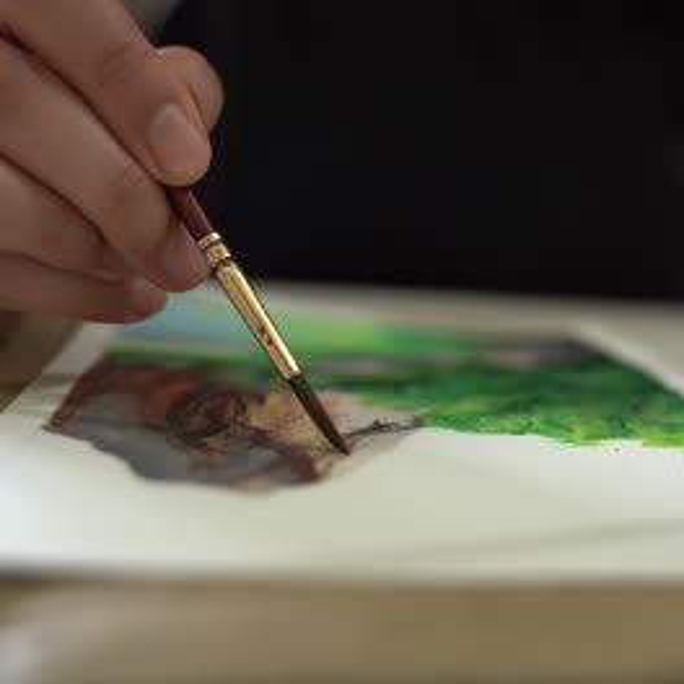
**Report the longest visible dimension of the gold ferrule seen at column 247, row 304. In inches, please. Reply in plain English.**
It measures roughly 1.3 in.

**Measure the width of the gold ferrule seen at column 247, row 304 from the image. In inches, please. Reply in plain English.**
Something like 0.2 in.

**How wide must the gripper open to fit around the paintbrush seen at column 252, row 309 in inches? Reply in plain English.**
About 0.2 in across.

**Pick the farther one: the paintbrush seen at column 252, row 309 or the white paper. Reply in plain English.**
The paintbrush lies farther out.

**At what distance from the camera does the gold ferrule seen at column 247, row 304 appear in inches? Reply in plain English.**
About 12.6 in.

